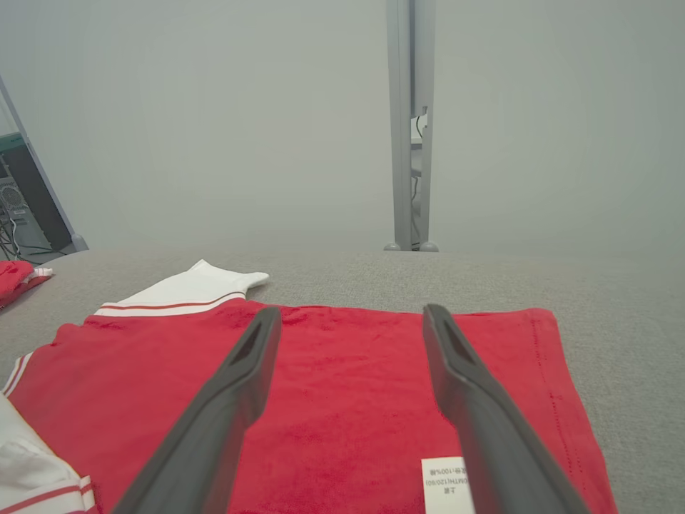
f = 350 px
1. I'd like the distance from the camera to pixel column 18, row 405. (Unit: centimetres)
~24.9 cm
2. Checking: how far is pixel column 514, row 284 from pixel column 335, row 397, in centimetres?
~21.5 cm
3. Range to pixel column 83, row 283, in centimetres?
~43.5 cm
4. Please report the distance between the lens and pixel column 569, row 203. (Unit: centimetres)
~60.8 cm
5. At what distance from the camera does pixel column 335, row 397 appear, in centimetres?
~22.4 cm
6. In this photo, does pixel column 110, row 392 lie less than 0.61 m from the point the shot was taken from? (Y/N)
Y
